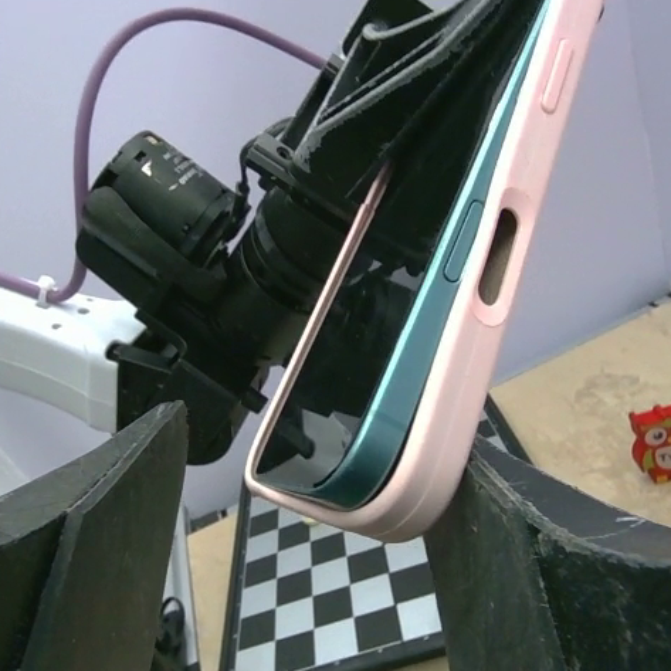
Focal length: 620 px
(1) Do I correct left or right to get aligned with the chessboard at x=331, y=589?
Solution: right
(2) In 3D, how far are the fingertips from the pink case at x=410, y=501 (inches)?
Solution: 2.1 in
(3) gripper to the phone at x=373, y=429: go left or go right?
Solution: right
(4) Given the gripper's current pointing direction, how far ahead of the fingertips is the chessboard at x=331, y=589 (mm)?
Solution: 131 mm
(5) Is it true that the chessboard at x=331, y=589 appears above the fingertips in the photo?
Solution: no
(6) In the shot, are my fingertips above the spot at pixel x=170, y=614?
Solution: yes
